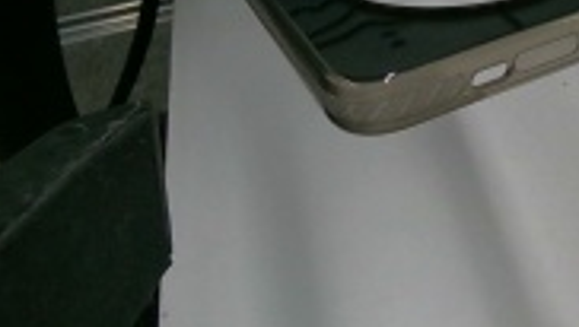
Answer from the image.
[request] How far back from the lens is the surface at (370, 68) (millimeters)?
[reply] It's roughly 109 mm from the lens.
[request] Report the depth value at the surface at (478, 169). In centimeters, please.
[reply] Its depth is about 24.4 cm.
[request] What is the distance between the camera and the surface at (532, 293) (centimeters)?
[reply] 21.0 cm from the camera.
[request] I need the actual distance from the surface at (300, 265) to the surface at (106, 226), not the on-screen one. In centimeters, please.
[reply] 15.9 cm
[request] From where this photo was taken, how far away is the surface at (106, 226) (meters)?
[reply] Around 0.083 m.
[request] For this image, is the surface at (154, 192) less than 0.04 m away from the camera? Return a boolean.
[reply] False
